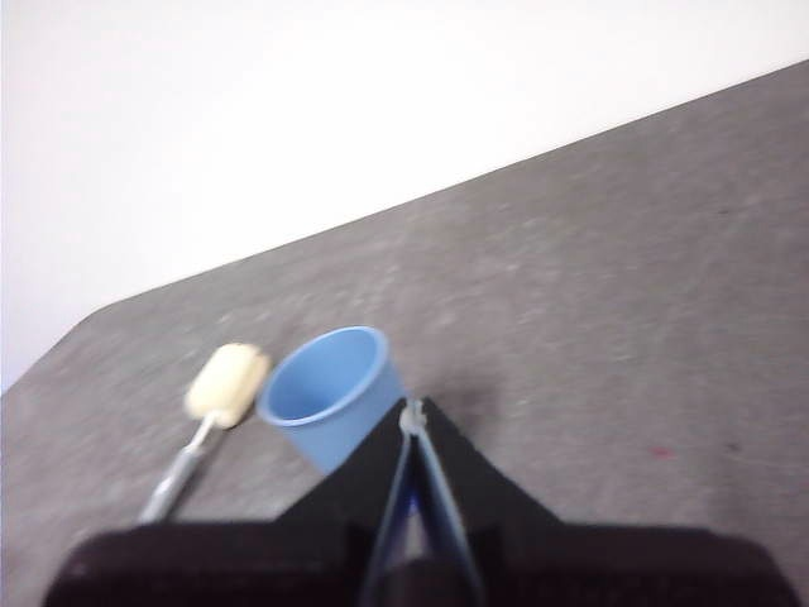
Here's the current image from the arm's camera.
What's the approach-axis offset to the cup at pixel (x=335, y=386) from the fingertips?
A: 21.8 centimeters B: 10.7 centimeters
A
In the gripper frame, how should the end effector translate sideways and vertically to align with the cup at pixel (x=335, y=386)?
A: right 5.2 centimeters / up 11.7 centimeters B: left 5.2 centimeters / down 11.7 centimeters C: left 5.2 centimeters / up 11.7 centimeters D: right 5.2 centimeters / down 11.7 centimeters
B
